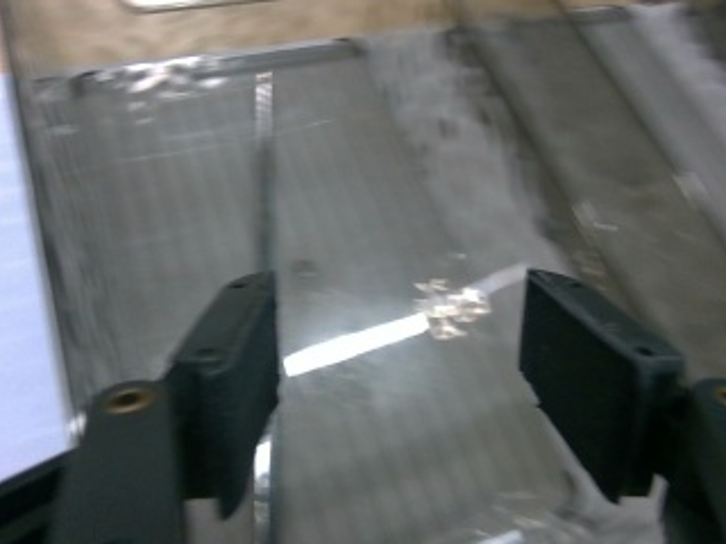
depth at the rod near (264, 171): 22.8cm
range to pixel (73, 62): 22.8cm
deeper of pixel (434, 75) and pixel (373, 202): pixel (434, 75)
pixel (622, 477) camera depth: 7.2cm
